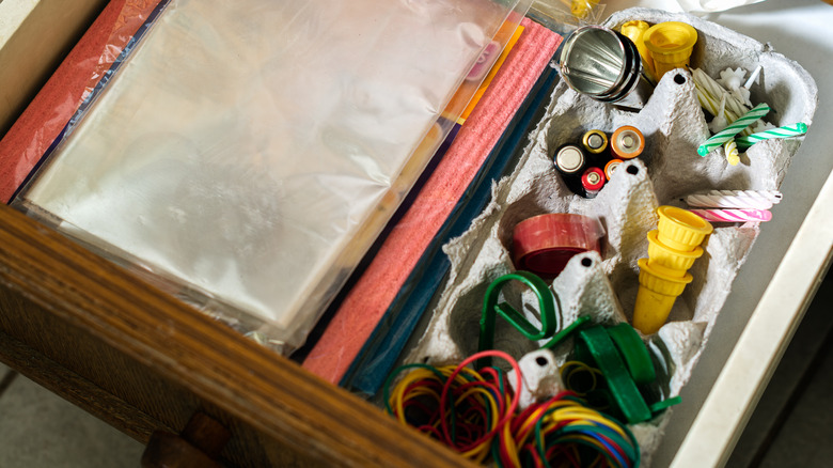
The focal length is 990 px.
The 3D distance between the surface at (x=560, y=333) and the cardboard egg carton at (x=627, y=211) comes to 7.5 cm.
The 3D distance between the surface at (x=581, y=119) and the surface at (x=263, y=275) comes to 19.9 cm.
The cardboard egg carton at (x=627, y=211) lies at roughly 51.7 cm from the camera.
